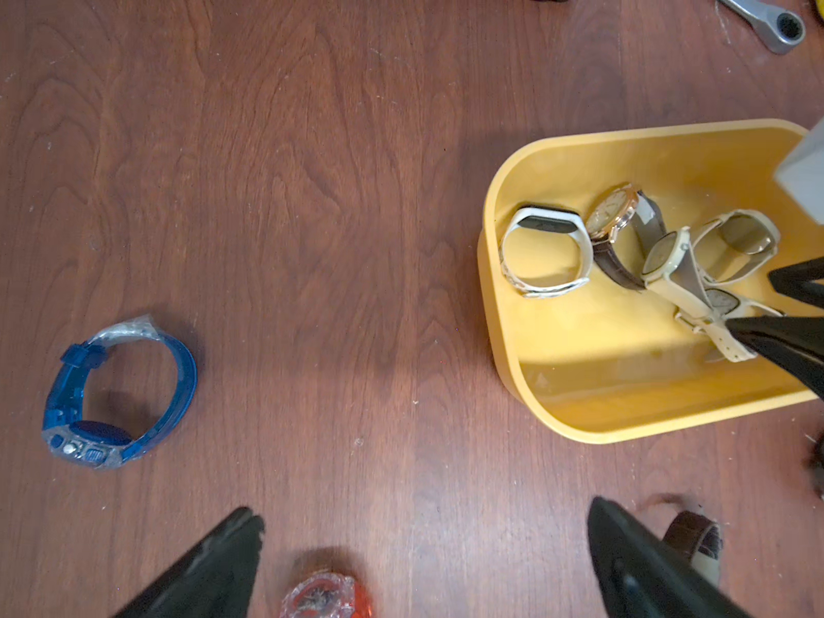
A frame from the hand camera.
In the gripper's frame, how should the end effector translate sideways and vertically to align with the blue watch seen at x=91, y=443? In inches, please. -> left by 7.1; down by 2.0
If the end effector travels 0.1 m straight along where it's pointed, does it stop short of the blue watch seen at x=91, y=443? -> Nope.
